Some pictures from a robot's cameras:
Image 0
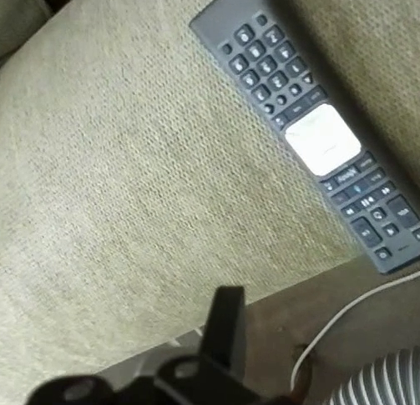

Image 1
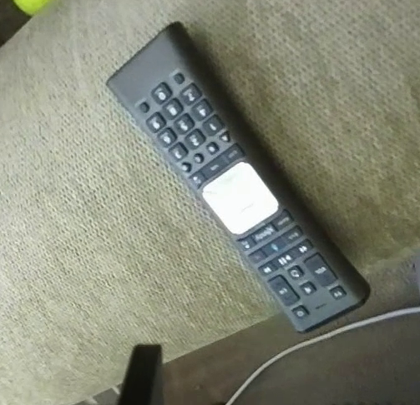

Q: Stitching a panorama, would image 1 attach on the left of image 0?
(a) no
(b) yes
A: (a) no
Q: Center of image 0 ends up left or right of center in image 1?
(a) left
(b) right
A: (a) left
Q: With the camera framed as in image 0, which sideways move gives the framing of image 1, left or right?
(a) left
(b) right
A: (b) right
